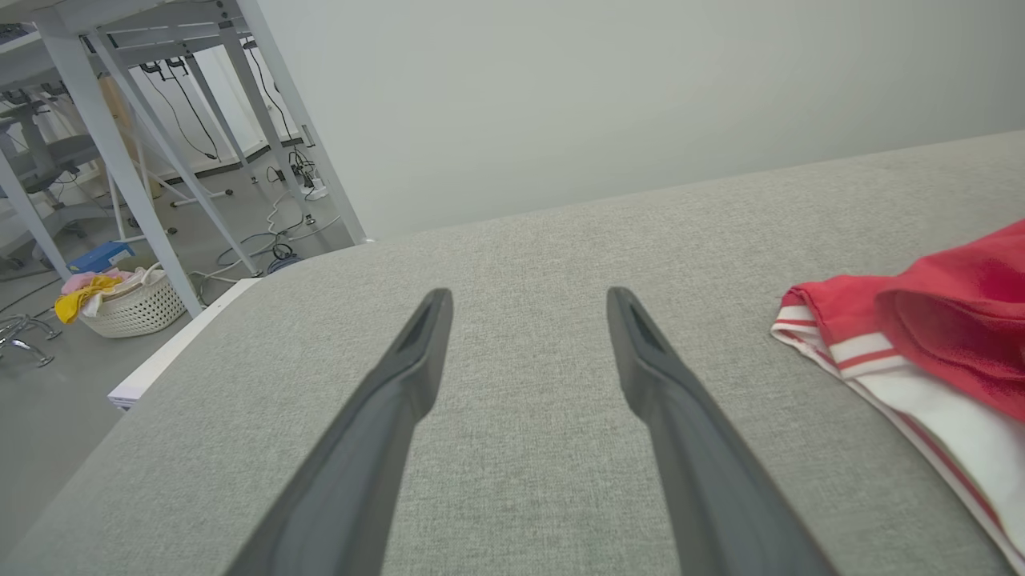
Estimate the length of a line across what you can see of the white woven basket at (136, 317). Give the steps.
Real size ≈ 13.0 cm
Opposite edges: (121, 294), (147, 333)
Size in pixels = √((147 − 121)² + (333 − 294)²) = 47 px
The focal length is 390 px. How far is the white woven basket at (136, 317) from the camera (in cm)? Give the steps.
Depth = focal length × real size / size in pixels = 390 × 13.0 / 47 = 107.9 cm
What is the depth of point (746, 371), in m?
0.199
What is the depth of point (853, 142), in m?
0.589
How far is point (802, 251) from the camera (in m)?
0.262
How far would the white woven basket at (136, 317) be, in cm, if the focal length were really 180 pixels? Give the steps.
Depth = focal length × real size / size in pixels = 180 × 13.0 / 47 = 49.8 cm
